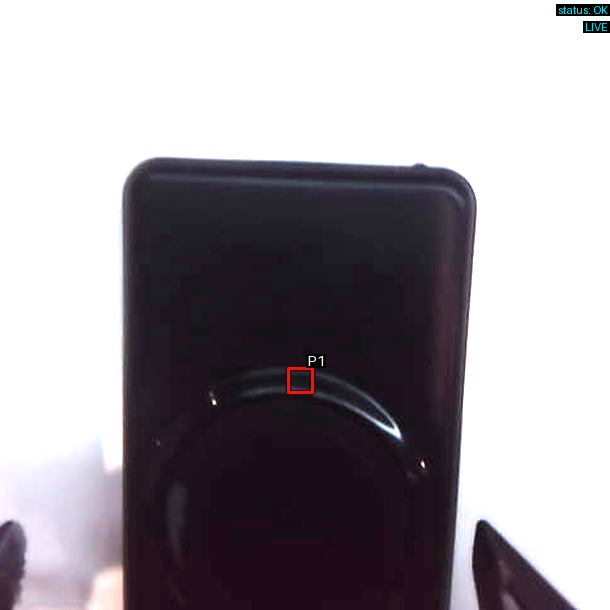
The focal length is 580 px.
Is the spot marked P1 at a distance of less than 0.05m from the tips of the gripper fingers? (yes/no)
yes
